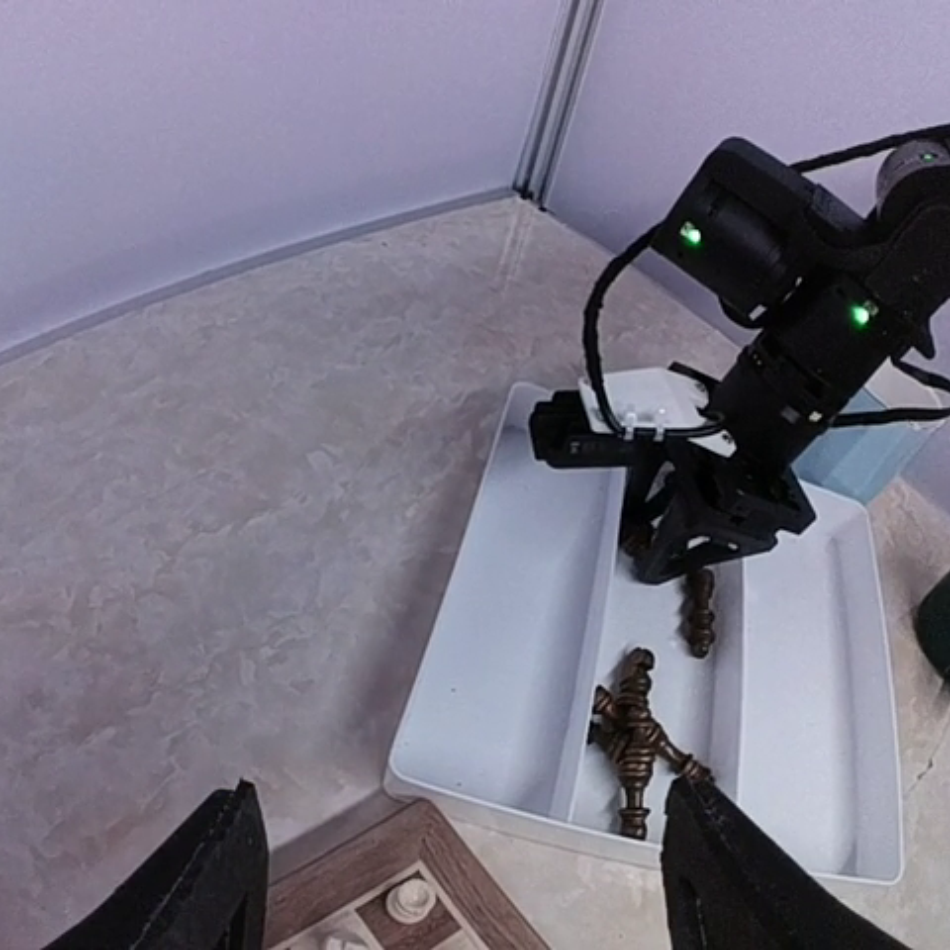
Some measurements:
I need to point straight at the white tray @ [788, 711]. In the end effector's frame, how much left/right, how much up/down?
You'd move 19.1 cm right and 18.8 cm down.
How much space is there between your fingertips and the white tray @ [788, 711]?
I estimate 33.1 cm.
